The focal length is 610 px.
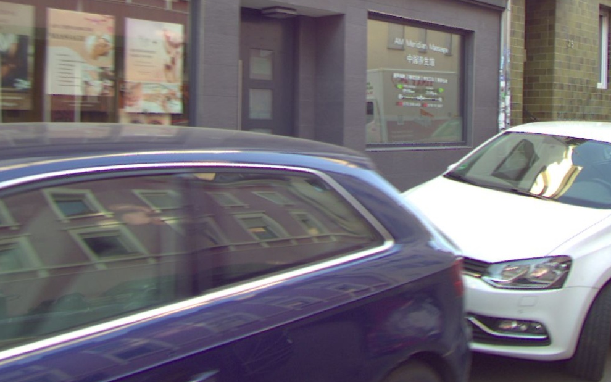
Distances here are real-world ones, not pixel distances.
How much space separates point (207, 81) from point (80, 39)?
1259mm

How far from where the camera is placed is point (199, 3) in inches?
231

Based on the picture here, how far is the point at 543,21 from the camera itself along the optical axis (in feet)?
35.0

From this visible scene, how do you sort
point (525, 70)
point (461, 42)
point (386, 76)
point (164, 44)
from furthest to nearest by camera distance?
point (386, 76) → point (525, 70) → point (461, 42) → point (164, 44)

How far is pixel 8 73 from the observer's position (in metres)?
4.81

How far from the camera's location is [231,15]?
5995 millimetres

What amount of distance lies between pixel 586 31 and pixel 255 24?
709cm

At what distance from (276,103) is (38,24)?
2982 mm

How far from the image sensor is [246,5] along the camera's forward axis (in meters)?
6.79

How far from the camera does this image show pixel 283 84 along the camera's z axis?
7.33 meters

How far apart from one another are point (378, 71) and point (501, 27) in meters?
10.3

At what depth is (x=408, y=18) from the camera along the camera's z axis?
7999 millimetres

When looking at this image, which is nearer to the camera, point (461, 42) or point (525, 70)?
point (461, 42)

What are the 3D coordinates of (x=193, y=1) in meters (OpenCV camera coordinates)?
(-1.10, -1.79, 5.83)

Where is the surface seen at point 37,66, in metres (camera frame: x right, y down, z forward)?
(-2.30, -1.03, 5.11)

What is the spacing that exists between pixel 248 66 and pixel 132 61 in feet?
5.64

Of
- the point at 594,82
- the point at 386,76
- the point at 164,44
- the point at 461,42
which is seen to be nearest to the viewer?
the point at 164,44

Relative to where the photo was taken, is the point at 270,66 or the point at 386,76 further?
the point at 386,76

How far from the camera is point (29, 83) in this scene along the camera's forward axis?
4.93m

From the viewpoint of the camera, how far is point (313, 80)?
7.52m

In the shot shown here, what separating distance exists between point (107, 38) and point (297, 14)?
2.71m

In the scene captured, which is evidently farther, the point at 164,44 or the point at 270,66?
the point at 270,66

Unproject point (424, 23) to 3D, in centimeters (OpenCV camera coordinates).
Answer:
(163, -221, 823)
